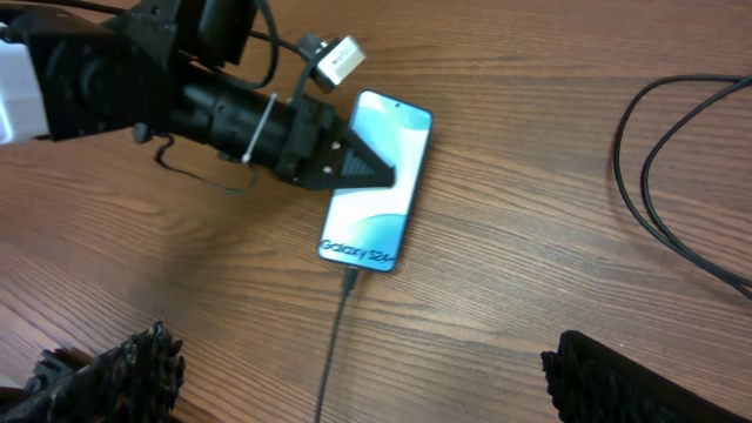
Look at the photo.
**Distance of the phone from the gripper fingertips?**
268 mm

